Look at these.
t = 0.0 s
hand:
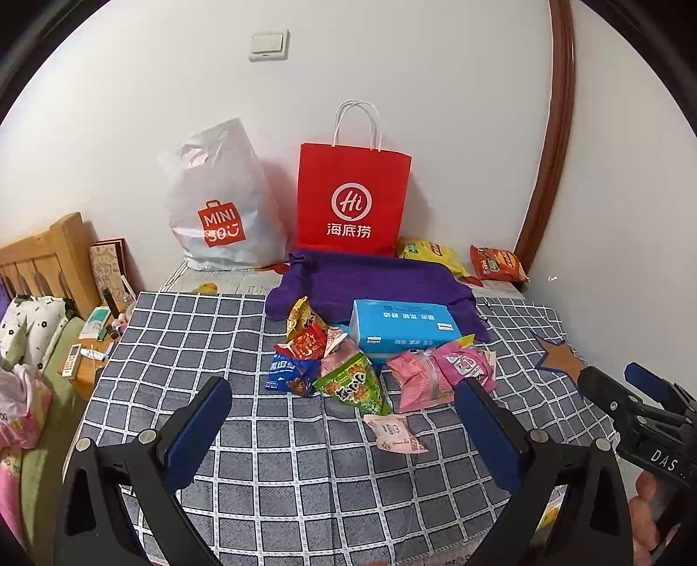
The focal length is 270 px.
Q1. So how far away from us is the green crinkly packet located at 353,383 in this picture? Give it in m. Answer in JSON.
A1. {"answer_m": 0.297}

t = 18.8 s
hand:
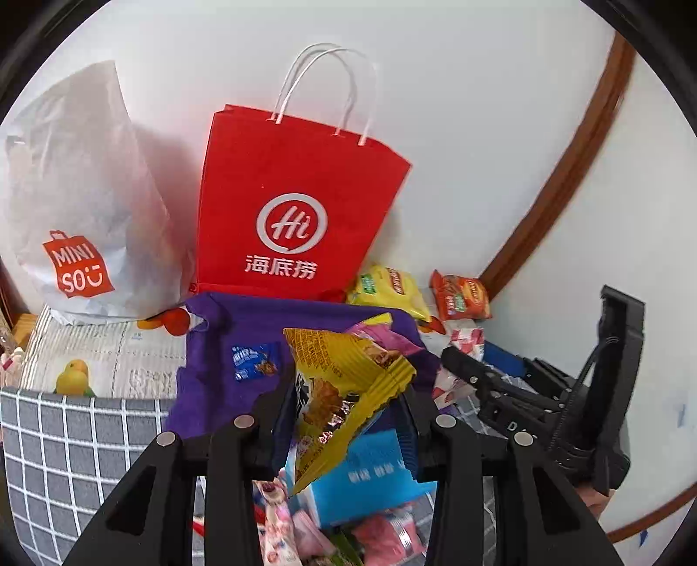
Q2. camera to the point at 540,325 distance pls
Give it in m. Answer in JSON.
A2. {"answer_m": 0.546}

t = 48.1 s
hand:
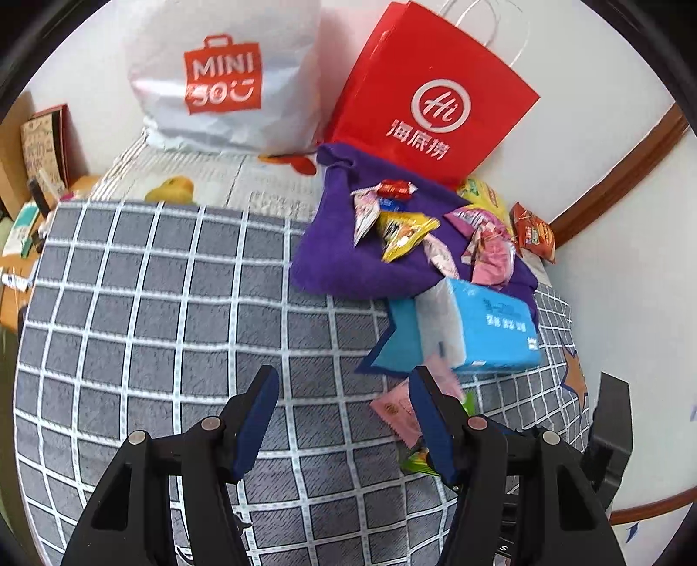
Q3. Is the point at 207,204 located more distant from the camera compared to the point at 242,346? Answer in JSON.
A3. {"answer": true}

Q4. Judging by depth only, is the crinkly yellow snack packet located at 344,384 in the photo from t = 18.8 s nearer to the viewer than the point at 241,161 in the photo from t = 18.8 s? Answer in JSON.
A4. {"answer": true}

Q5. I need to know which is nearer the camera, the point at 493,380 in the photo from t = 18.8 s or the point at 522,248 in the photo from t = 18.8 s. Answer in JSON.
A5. {"answer": "point at 493,380 in the photo from t = 18.8 s"}

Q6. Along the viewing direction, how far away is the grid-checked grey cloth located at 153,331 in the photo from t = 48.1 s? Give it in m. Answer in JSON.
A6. {"answer_m": 0.165}

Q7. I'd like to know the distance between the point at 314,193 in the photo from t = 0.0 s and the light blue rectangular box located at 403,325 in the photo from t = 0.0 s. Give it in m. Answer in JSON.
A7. {"answer_m": 0.331}

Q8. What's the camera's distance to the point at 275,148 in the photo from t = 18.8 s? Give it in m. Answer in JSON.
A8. {"answer_m": 0.234}

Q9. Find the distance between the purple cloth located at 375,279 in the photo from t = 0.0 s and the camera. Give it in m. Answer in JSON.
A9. {"answer_m": 0.575}

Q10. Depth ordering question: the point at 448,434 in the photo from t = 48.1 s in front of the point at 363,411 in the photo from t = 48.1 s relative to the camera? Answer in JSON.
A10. {"answer": true}

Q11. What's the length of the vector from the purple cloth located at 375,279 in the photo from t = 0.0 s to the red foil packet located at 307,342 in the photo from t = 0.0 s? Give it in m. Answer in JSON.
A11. {"answer_m": 0.268}

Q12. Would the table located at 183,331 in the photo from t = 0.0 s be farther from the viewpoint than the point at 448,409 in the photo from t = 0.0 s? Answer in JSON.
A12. {"answer": true}

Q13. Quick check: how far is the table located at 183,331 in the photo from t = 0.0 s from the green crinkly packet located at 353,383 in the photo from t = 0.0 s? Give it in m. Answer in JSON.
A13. {"answer_m": 0.286}

